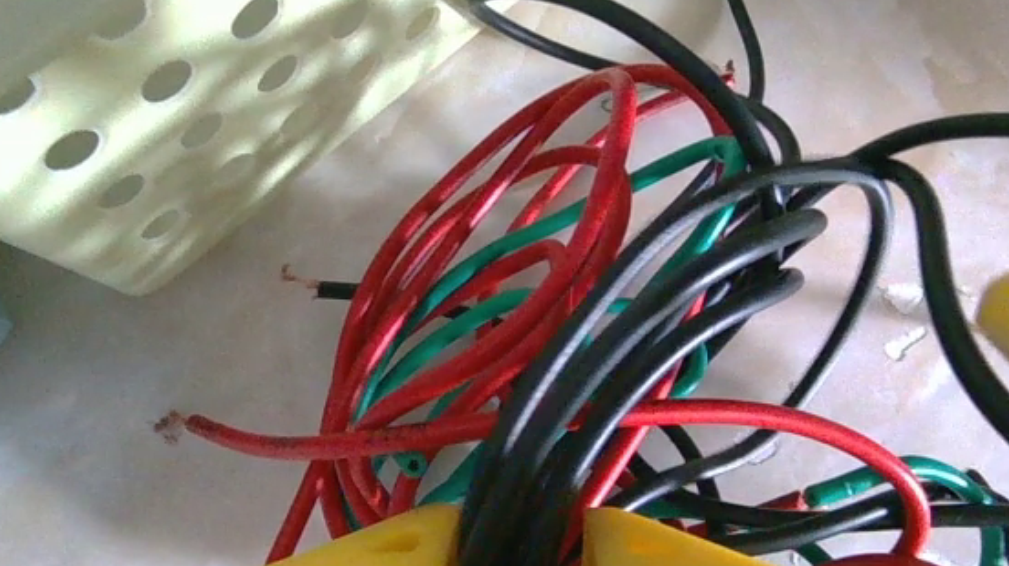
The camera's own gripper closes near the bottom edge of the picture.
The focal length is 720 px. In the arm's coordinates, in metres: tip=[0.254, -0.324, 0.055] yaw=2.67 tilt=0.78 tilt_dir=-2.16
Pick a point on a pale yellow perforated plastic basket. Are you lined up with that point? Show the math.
Pale yellow perforated plastic basket: pixel (145, 134)
Spot straight below the gripper: (522, 544)
Gap right in the image ≈ -0.053 m
Gap up in the image ≈ 0.054 m
Image right, in the arm's axes = (cos(yaw), sin(yaw)) = (cos(2.67), sin(2.67)) = (-0.891, 0.454)
Image up, in the arm's axes = (-sin(yaw), cos(yaw)) = (-0.454, -0.891)
Move = gap right × image right + gap up × image up = -0.053 × (-0.891, 0.454) + 0.054 × (-0.454, -0.891) = (0.023, -0.072) m
Goal = tip + move = (0.254, -0.324) + (0.023, -0.072) = (0.277, -0.396) m
Distance to move = √(0.023² + (-0.072)²) = 0.076 m
Lined up (within 0.02 m)? 0.076 ≥ 0.02, so no
